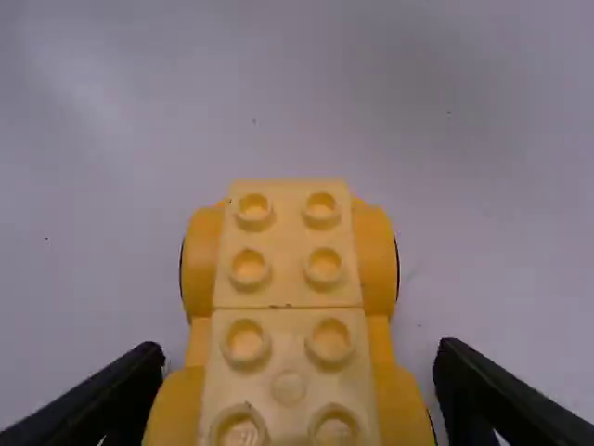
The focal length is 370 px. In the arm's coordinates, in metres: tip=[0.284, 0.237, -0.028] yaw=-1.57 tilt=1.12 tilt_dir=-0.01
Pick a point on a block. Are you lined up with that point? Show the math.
Block: pixel (290, 378)
Where the gripper would land if lowered straight down: (300, 360)
Gap right in the picture ≈ -0.002 m
Gap up in the picture ≈ -0.012 m
Picture right, in the arm's axes = (cos(yaw), sin(yaw)) = (cos(-1.57), sin(-1.57)) = (0.001, -1.000)
Picture up, in the arm's axes = (-sin(yaw), cos(yaw)) = (1.000, 0.001)
Move = gap right × picture right + gap up × picture up = -0.002 × (0.001, -1.000) + (-0.012) × (1.000, 0.001) = (-0.012, 0.002) m
Goal = tip + move = (0.284, 0.237) + (-0.012, 0.002) = (0.272, 0.239) m
Length of the move = √((-0.012)² + 0.002²) = 0.012 m
Lined up (within 0.02 m)? 0.012 < 0.02, so yes
